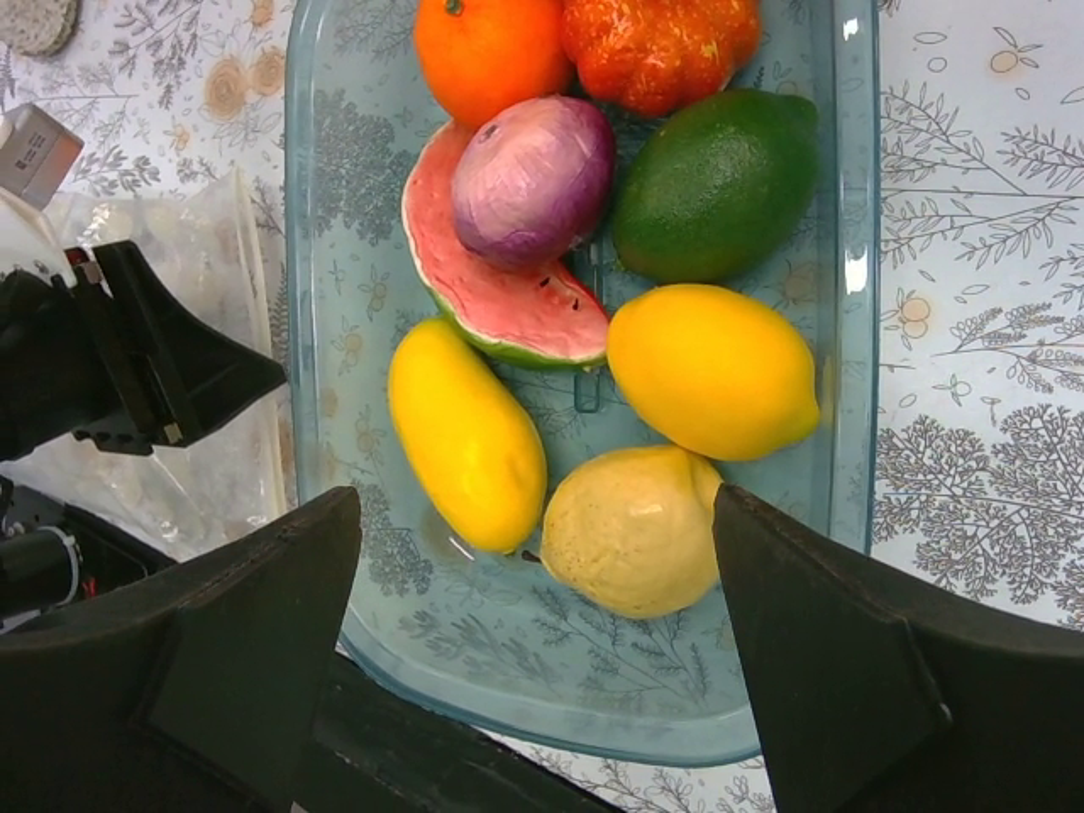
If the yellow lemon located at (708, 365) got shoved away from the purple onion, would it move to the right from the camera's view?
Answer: Yes
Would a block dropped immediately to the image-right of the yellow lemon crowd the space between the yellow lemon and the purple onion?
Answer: No
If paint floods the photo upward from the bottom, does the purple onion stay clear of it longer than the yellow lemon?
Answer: Yes
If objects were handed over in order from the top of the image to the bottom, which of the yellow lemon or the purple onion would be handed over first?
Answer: The purple onion
